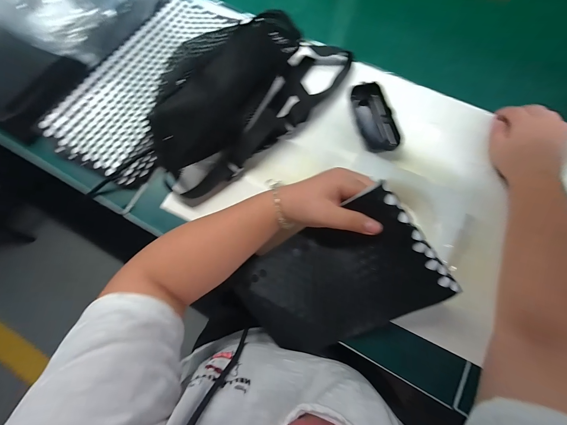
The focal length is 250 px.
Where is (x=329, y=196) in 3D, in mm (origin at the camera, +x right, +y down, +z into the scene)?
(47, -16, 255)

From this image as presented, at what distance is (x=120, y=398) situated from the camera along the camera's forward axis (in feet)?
0.573

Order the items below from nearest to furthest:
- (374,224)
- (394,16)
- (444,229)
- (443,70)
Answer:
(374,224), (444,229), (443,70), (394,16)

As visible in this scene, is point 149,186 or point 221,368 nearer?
point 221,368

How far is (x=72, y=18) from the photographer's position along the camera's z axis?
37.6cm

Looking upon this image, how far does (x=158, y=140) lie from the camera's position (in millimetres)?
327

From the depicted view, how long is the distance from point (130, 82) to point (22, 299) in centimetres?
122.2

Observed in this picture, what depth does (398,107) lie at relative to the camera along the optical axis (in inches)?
15.48

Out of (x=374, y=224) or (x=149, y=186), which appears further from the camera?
(x=149, y=186)

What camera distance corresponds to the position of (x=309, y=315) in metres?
0.296

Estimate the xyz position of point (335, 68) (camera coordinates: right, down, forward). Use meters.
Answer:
(0.085, -0.233, 0.408)

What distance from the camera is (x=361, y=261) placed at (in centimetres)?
26.9

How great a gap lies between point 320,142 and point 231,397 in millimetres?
310

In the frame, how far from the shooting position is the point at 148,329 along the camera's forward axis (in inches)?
8.90

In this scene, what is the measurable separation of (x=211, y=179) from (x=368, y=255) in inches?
8.90

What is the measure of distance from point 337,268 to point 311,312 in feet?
0.206

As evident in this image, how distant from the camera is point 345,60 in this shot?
0.405 metres

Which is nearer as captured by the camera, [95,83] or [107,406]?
[107,406]

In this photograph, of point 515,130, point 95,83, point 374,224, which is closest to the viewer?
point 374,224

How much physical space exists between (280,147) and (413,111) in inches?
8.45

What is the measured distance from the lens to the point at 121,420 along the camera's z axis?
0.540 feet

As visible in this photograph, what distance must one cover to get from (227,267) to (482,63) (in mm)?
705

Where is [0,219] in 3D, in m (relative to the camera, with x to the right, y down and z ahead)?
(-1.251, 0.030, 1.112)
